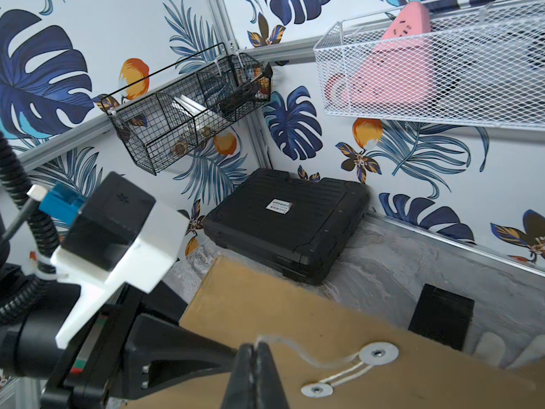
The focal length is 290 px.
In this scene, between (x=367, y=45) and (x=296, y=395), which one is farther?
(x=367, y=45)

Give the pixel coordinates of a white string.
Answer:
(302, 355)

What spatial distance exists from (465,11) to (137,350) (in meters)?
0.530

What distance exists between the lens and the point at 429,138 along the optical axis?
56.1cm

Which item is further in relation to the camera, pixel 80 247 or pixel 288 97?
pixel 288 97

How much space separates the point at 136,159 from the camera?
65.3cm

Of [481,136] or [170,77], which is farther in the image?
[170,77]

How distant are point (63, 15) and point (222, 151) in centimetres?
46.5

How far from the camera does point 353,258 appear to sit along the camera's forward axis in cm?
64.8

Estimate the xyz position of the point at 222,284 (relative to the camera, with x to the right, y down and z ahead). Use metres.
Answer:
(-0.028, 0.041, 0.156)

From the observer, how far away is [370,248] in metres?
0.659

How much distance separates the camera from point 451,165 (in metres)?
0.559

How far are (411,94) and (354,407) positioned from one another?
350 millimetres

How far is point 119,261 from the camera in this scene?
130 mm

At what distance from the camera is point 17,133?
1.711ft

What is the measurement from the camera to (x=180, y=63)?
0.701 meters

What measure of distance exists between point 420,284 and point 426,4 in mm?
442

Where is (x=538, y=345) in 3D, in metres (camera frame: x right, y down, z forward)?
(0.385, 0.190, 0.441)
